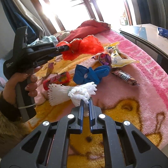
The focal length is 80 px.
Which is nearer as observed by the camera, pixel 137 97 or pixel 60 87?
pixel 137 97

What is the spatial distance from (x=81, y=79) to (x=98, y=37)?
312 millimetres

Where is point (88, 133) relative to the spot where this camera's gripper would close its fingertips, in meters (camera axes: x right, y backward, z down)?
(0.005, 0.000, 0.059)

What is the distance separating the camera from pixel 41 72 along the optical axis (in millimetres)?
372

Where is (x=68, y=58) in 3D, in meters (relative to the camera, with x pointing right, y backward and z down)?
(-0.049, -0.236, -0.078)

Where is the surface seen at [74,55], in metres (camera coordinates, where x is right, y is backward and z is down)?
(-0.031, -0.234, -0.086)

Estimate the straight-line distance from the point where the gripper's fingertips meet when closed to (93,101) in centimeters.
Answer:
4.3

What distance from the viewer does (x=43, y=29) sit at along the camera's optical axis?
89.5 cm

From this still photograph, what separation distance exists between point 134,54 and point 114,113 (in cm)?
19.7

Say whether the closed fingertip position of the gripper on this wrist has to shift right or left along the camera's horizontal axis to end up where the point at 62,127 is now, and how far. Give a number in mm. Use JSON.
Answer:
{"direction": "left", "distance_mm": 22}

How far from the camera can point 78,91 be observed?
0.435 feet

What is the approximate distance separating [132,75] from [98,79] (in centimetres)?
8.5

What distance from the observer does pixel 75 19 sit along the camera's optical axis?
45.98 inches

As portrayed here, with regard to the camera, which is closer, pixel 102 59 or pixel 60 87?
pixel 60 87

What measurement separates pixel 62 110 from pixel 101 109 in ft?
0.32

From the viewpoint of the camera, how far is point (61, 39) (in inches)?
19.87

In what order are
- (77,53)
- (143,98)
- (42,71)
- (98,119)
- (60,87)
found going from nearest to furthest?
(98,119), (143,98), (60,87), (77,53), (42,71)

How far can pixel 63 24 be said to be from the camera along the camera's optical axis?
1192mm

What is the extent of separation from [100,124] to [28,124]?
0.25m

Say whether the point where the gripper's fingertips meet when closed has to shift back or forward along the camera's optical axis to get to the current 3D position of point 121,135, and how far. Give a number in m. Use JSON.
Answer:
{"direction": "back", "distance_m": 0.072}

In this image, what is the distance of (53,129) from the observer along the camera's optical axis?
0.210 ft

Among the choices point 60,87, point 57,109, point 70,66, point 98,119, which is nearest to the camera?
point 98,119

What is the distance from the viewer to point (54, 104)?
6.66 inches

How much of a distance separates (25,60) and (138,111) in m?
0.24

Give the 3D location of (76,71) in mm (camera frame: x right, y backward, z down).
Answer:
(-18, -199, -31)

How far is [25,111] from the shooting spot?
0.435 ft

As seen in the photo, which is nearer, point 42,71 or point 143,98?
point 143,98
